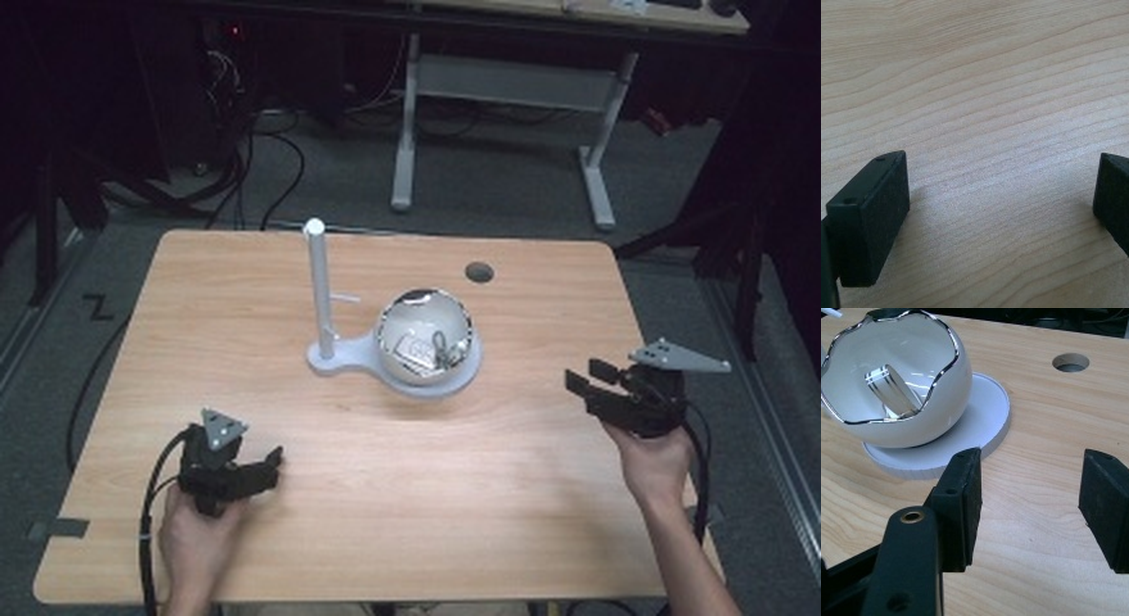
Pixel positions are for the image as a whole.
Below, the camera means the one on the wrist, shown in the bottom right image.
gripper opening for the small shiny cylinder at pixel <892, 390>: 21 mm
the small shiny cylinder at pixel <892, 390> estimated length: 44 mm
real distance the white stand at pixel <985, 417> to the small shiny cylinder at pixel <892, 390>: 118 mm
the small shiny cylinder at pixel <892, 390> camera range: 198 mm
